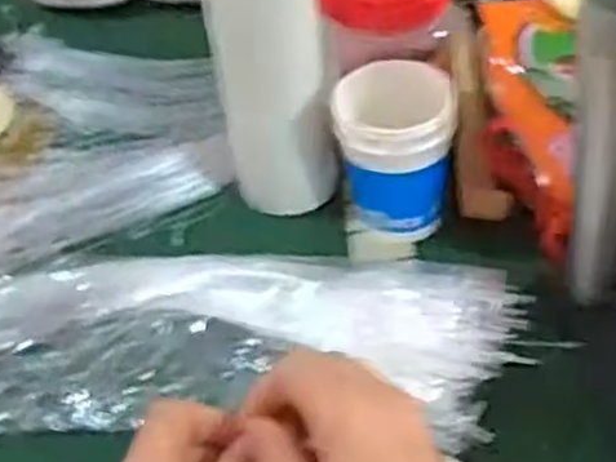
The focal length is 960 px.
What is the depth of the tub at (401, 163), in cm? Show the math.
Opposite edges: (393, 59), (393, 243)
True span ≈ 11.6 cm
Span in pixels = 243 − 59 = 184 px
Depth = focal length × true span ÷ span in pixels = 960 × 11.6 ÷ 184 = 60.5 cm
